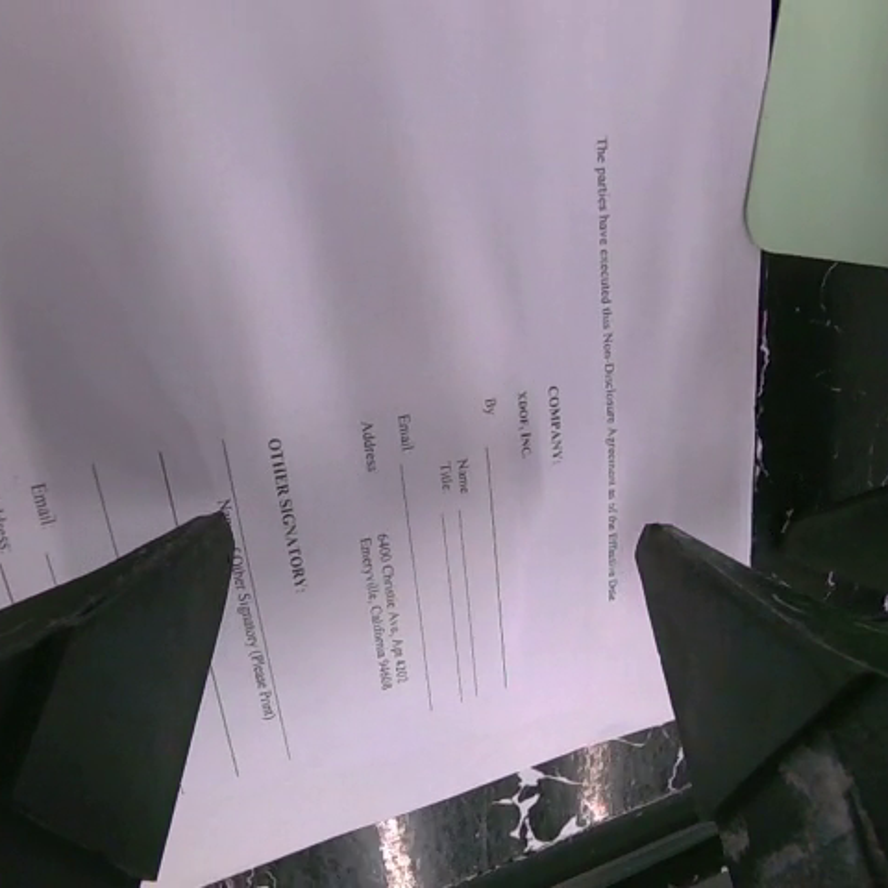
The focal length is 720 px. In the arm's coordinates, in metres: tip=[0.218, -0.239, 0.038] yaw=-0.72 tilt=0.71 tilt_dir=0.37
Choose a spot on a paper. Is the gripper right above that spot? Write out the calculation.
Paper: pixel (385, 282)
Where the gripper would land: (396, 502)
Error right in the image: about -0.003 m
Error up in the image: about 0.052 m
Image right, in the arm's axes = (cos(yaw), sin(yaw)) = (cos(-0.72), sin(-0.72)) = (0.752, -0.659)
Image up, in the arm's axes = (-sin(yaw), cos(yaw)) = (0.659, 0.752)
Move = error right * image right + error up * image up = -0.003 * (0.752, -0.659) + 0.052 * (0.659, 0.752) = (0.032, 0.041) m
Target = tip + move = (0.218, -0.239) + (0.032, 0.041) = (0.250, -0.198) m
Distance to move = sqrt(0.032^2 + 0.041^2) = 0.052 m
Lined up (within 0.02 m)? 0.052 >= 0.02, so no
